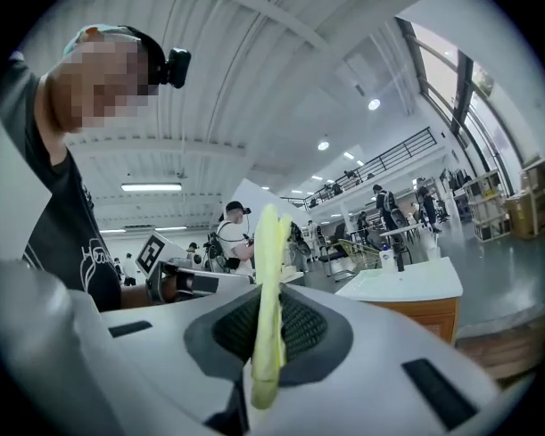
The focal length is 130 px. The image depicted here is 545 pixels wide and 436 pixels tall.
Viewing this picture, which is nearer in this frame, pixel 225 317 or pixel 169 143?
pixel 225 317

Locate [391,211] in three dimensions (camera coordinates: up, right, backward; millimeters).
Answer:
(145, 2744, -2511)

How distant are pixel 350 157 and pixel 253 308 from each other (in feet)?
22.61

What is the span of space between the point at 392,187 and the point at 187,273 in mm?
6706

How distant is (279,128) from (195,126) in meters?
1.17

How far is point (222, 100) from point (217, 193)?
2542mm

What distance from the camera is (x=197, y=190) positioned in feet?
10.31

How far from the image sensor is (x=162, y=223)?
407.0 cm

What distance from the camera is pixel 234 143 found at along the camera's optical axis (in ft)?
6.57

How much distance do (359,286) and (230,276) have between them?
0.79 meters

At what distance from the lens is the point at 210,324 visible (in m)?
0.05

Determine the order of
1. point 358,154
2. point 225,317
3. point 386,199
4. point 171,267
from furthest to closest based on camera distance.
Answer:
point 358,154
point 386,199
point 171,267
point 225,317

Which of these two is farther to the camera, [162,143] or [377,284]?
[162,143]

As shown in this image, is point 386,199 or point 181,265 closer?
point 181,265

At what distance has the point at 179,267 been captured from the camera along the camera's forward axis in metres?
0.16

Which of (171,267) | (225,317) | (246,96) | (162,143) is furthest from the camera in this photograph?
(162,143)

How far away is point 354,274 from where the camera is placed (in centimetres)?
208.0

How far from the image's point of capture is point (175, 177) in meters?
2.34

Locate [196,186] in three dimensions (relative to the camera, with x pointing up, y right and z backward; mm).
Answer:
(756, -1839, -2982)

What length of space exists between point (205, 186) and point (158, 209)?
81.19 inches

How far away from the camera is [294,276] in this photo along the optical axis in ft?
4.25

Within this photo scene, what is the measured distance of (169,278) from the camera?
152 mm

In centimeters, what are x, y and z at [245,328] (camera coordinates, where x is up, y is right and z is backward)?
(-7.1, -1.7, -7.1)
